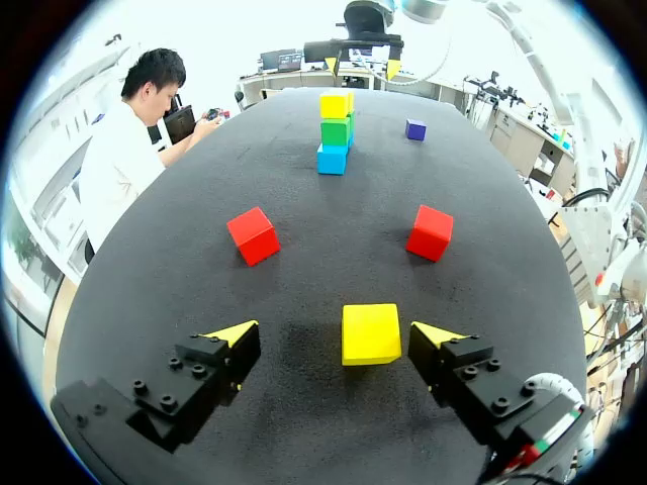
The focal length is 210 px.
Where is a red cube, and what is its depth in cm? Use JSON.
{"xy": [253, 231], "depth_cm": 15.0}
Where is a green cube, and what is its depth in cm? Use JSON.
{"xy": [336, 130], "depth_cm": 21.8}
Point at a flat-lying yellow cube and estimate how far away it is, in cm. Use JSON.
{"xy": [369, 325], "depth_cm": 10.8}
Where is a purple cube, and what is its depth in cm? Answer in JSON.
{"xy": [417, 128], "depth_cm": 30.8}
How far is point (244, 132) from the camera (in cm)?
36.4
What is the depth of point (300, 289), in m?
0.152
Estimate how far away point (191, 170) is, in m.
0.282
